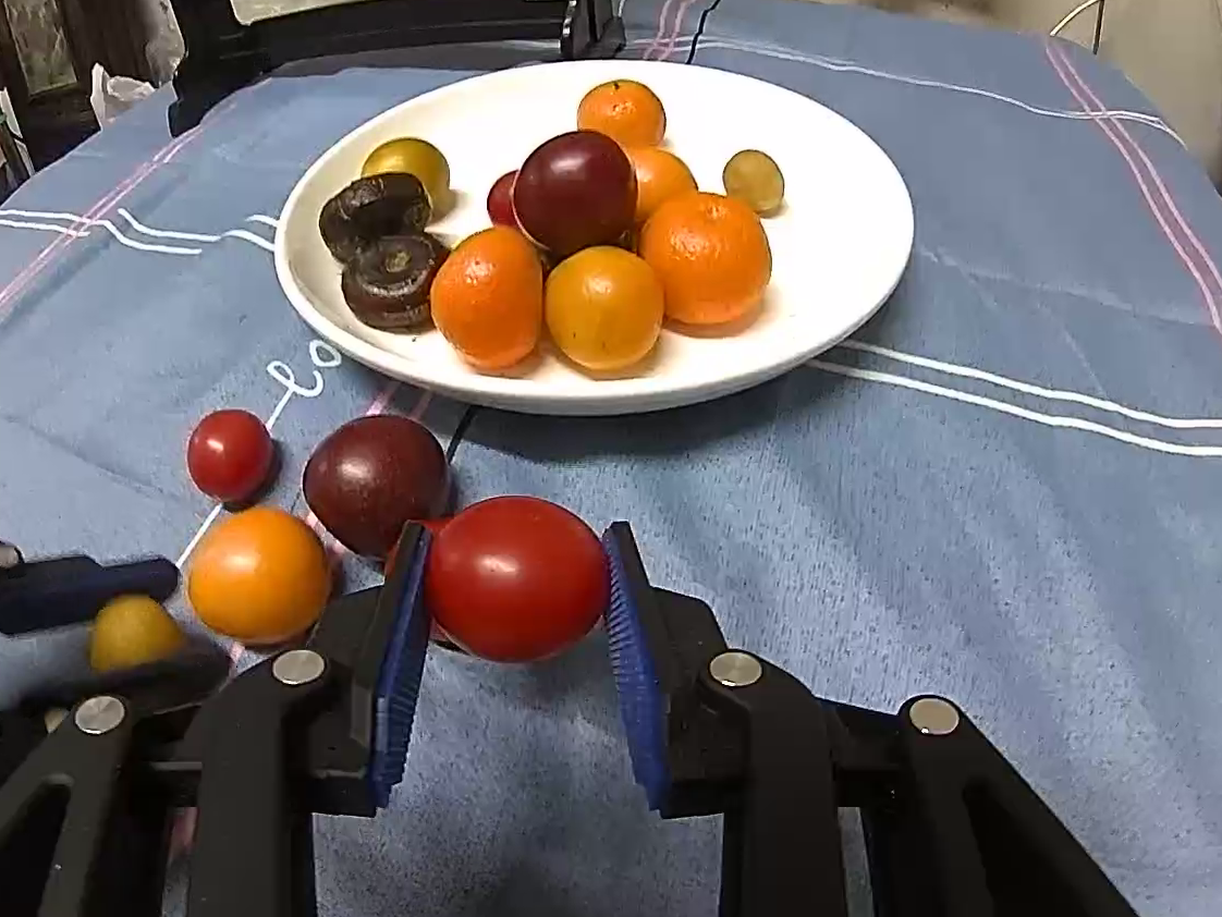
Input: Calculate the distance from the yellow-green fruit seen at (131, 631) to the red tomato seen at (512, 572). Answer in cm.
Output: 10.4
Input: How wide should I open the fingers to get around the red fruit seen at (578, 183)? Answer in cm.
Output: 3.9
